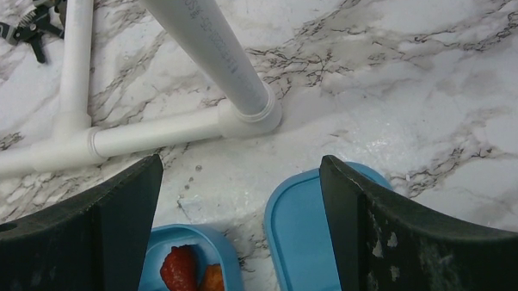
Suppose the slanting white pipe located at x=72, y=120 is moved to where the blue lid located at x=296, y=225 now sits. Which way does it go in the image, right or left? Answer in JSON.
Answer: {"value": "right"}
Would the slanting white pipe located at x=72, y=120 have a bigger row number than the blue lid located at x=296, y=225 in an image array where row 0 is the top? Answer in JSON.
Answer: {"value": "no"}
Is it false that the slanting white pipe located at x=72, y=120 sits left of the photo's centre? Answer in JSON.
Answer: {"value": "no"}
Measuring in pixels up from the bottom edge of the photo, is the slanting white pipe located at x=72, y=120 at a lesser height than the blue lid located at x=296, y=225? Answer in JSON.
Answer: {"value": "no"}
